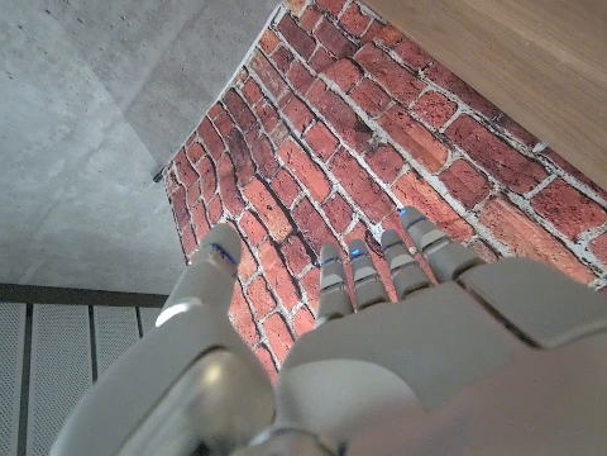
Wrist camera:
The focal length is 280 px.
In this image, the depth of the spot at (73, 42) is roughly 76.8cm.
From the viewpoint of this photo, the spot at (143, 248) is 133.5cm away.
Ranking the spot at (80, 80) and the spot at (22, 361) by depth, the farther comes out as the spot at (22, 361).
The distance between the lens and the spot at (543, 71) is 31.9cm.
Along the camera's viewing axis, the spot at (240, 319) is 69.2cm out.
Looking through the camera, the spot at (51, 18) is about 72.2cm away.
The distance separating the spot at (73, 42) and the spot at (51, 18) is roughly 5.2cm.
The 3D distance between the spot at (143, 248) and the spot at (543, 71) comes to 144.8cm.
